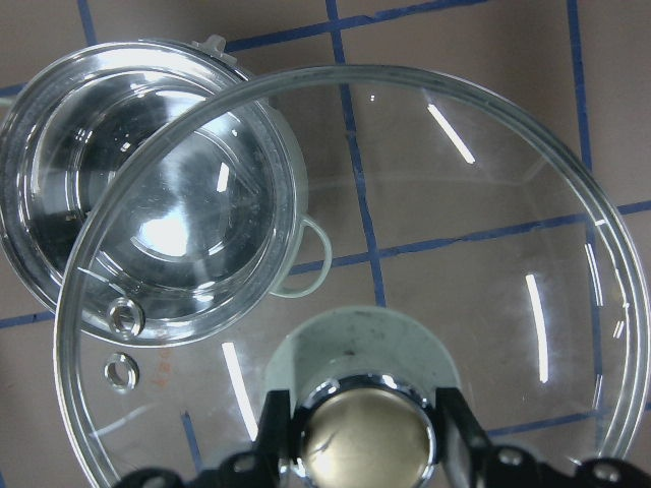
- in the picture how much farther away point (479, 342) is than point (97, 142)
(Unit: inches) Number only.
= 3.8
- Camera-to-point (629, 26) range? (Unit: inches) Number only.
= 18.5
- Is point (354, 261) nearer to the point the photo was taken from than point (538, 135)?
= No.
